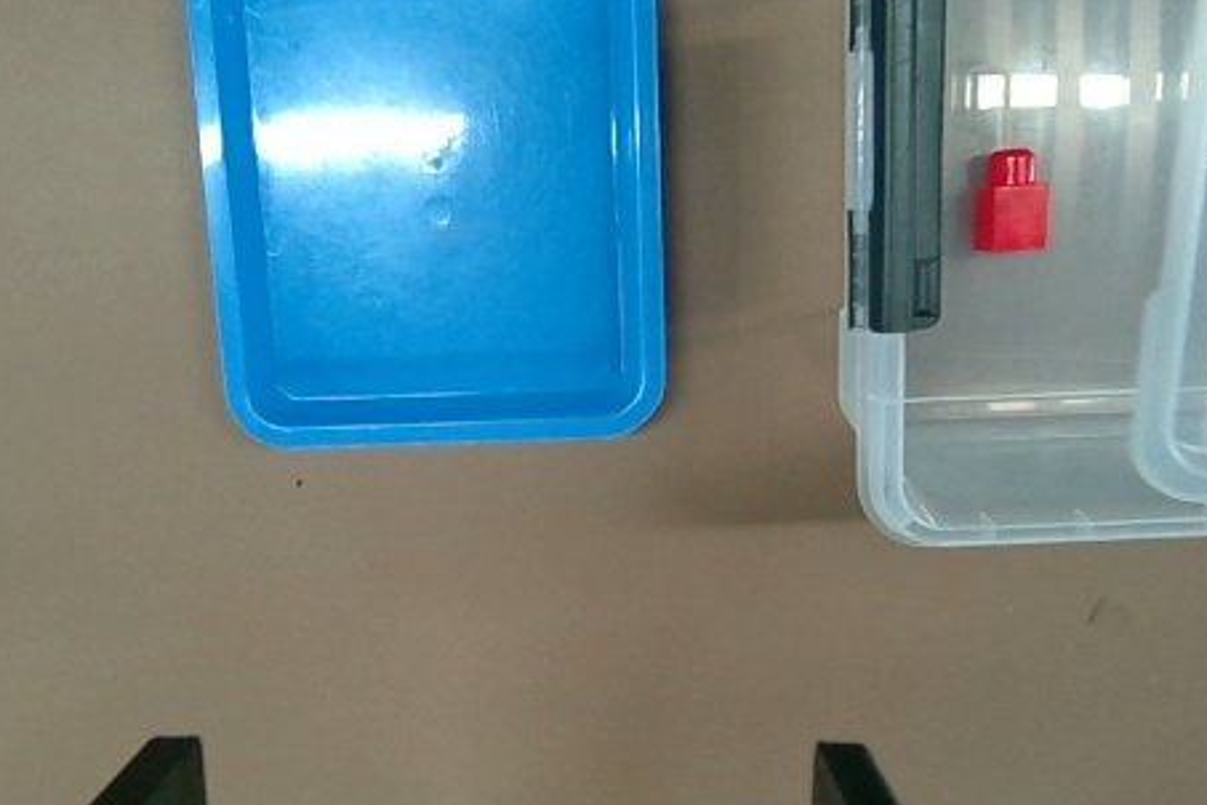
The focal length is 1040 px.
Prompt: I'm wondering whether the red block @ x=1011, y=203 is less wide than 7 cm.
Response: yes

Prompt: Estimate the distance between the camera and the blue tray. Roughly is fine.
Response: About 60 cm.

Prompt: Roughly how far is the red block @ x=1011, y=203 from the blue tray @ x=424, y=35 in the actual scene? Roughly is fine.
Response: It's about 35 cm.

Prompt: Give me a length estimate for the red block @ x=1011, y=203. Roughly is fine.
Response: It comes to about 6 cm.

